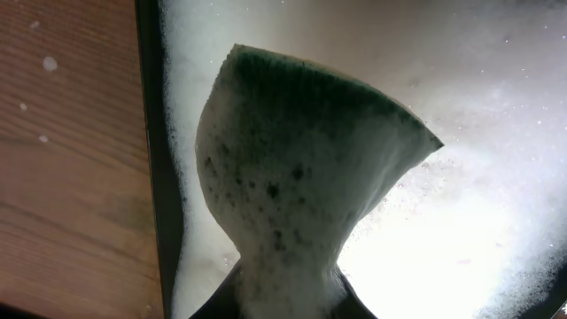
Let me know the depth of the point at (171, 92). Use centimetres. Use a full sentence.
Seen from the camera, the point at (171, 92) lies at a depth of 15.0 centimetres.
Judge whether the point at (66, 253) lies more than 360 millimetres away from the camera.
No
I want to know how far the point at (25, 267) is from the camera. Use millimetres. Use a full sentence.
The point at (25, 267) has a depth from the camera of 240 millimetres.
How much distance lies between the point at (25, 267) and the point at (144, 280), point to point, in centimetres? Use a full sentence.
The distance separating the point at (25, 267) and the point at (144, 280) is roughly 11.0 centimetres.
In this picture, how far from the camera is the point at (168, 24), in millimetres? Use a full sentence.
The depth of the point at (168, 24) is 136 millimetres.
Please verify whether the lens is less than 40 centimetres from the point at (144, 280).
Yes
